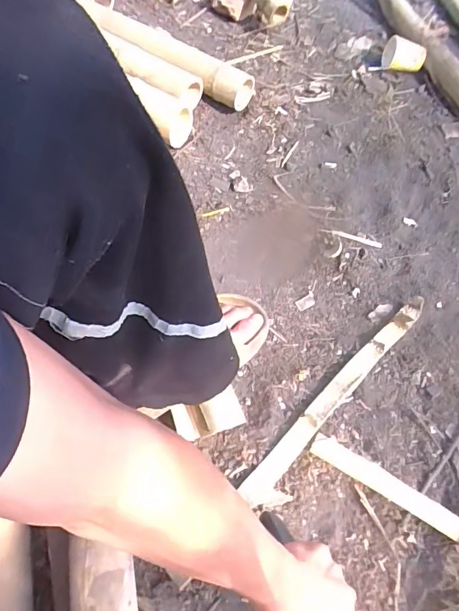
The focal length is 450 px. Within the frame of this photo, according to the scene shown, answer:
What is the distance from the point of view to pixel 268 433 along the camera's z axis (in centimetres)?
60.9

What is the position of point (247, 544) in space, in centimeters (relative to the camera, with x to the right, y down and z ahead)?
(1.3, 16.8, 31.2)

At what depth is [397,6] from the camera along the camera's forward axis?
1044 millimetres

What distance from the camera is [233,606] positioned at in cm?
53.1

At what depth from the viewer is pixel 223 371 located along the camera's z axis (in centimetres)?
46.4

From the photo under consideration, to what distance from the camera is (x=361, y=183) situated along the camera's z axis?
0.86 m

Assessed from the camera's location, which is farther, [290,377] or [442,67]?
[442,67]

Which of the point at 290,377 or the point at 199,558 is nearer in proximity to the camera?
the point at 199,558

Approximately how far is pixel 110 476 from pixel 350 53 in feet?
3.68

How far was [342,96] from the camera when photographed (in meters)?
0.95

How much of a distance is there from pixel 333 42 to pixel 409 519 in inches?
39.72

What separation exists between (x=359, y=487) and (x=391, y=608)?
0.14 m

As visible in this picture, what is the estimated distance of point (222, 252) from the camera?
0.77 metres

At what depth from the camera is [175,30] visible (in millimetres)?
1020

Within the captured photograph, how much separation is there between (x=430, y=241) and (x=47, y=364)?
0.77 metres

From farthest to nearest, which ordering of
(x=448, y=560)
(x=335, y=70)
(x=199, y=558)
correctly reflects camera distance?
(x=335, y=70) → (x=448, y=560) → (x=199, y=558)

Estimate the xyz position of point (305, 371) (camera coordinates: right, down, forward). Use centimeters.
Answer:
(11.2, 9.8, 66.0)

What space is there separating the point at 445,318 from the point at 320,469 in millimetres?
332

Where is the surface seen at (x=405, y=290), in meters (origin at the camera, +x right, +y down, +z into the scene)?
(0.297, -0.025, 0.752)

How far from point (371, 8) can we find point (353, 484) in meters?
1.10

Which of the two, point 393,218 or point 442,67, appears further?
point 442,67

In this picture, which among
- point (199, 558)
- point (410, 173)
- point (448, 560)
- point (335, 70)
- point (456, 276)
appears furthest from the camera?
point (335, 70)

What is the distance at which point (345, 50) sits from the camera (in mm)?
1045
